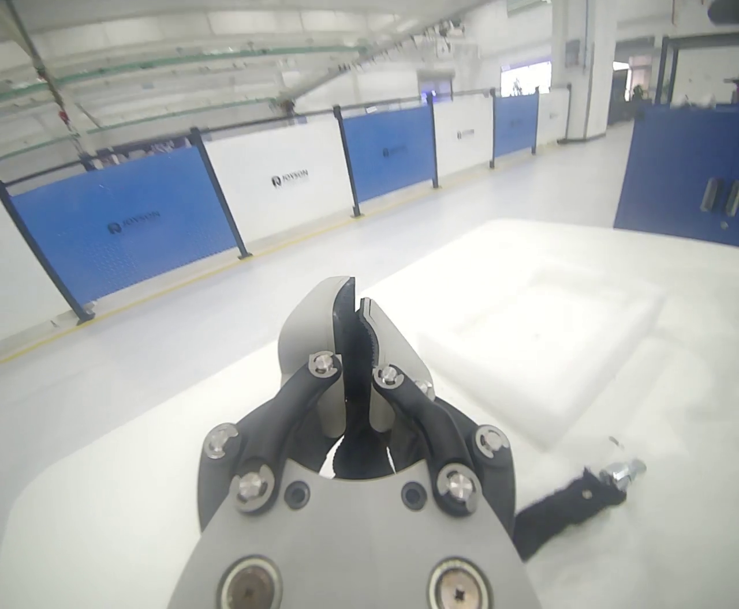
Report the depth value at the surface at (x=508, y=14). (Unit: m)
5.23 metres.
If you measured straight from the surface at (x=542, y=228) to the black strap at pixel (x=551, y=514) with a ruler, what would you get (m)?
0.62 metres.
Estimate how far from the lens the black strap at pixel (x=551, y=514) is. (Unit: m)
0.18 metres.
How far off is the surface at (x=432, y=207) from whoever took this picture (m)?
3.28 metres.
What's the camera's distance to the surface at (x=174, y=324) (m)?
1.87 metres.
